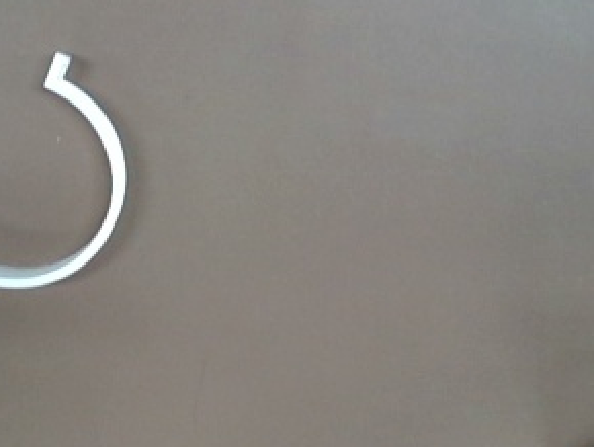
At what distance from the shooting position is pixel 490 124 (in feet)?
1.986

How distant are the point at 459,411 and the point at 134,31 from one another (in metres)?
0.389

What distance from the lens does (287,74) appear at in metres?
0.578

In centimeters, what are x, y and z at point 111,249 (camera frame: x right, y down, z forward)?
(-14.1, 1.9, 59.1)

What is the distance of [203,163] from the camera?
58.5cm

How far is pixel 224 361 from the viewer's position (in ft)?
2.043

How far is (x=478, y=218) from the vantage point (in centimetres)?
62.1

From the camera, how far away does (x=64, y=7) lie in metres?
0.547

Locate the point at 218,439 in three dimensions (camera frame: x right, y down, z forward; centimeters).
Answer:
(-6.4, 17.1, 63.7)

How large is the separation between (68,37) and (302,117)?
7.07 inches

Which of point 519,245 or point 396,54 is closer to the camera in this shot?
point 396,54

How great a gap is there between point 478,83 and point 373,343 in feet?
0.700

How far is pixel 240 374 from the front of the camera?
627 mm

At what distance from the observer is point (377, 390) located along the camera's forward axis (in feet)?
2.111

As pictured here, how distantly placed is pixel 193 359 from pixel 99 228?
0.415ft

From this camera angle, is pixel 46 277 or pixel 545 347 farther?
pixel 545 347

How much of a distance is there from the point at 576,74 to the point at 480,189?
0.358ft

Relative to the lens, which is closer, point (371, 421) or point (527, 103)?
point (527, 103)

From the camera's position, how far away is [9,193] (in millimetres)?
572

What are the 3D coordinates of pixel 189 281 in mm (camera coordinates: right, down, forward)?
(-83, 44, 605)

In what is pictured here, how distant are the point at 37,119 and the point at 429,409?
0.378 metres
